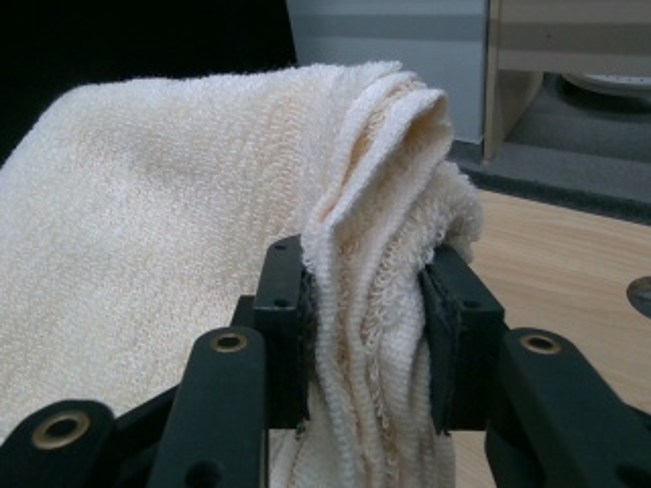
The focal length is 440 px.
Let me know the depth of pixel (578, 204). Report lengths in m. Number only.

1.344

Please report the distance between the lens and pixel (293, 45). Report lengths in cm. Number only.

149.7

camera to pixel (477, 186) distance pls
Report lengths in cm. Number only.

151.4

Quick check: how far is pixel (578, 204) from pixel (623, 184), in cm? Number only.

13.0

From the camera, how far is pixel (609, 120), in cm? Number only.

155.0

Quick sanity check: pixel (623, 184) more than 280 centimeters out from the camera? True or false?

False

